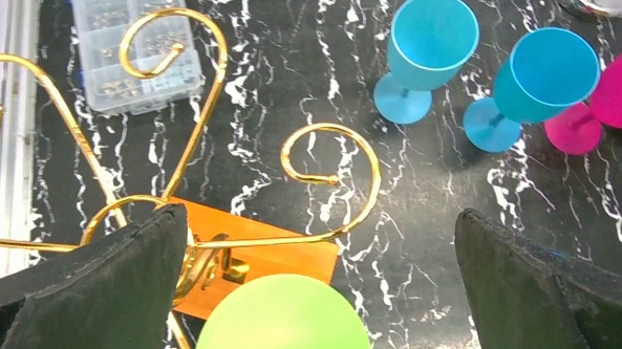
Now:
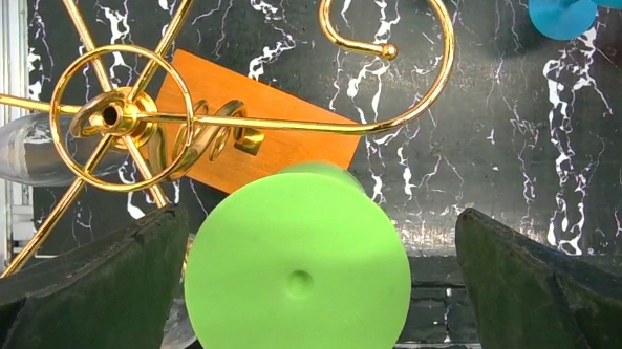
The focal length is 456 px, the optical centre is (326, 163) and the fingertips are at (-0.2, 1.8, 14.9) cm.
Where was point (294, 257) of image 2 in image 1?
[278, 343]
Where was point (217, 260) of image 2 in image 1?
out of view
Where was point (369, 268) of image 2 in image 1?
[341, 346]
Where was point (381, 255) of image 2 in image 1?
[348, 334]
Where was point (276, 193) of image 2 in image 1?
[261, 290]
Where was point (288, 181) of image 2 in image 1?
[271, 281]
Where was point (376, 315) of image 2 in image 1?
out of view
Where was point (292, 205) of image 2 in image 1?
[273, 299]
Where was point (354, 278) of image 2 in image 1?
out of view
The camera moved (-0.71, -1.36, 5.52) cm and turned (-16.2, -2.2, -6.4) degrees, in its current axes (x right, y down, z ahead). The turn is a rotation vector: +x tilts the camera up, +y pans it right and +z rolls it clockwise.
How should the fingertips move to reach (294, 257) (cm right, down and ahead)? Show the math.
In image 1: (278, 343)
Lens distortion: small
Without the rotation = (278, 343) rotated by (16.2, 2.2, 6.4) degrees = (287, 201)
Disparity in y = 201 - 257 = -56 px
Pixels from centre = 201 - 163 = 38 px
Depth = (focal length · move down - pixels from centre · move ahead) / disparity = (456 · (-1.36) - 38 · 5.52) / (-56) = (-620.16 - 209.76) / (-56) = -829.92 / (-56) = 14.8 cm
Right of the camera = (x - centre x) · depth / focal length = (294 - 326) · 14.8 / 456 = -1.0 cm
Down from the camera = (y - centre y) · depth / focal length = (257 - 163) · 14.8 / 456 = 3.1 cm
From the fingertips = (right, down, depth) - fingertips = (-1.0, 3.1, 14.8) - (-0.2, 1.8, 14.9) = (-0.8, 1.3, -0.1) cm
Between the fingers? yes
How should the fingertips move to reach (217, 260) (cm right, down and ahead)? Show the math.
In image 1: out of view, so can't triangulate
Depth ≈ 15.1 cm
Right of the camera = (x - centre x) · depth / focal length = (217 - 326) · 15.1 / 456 = -3.6 cm
Down from the camera = (y - centre y) · depth / focal length = (260 - 163) · 15.1 / 456 = 3.2 cm
From the fingertips = (right, down, depth) - fingertips = (-3.6, 3.2, 15.1) - (-0.2, 1.8, 14.9) = (-3.4, 1.4, 0.2) cm
Between the fingers? maybe
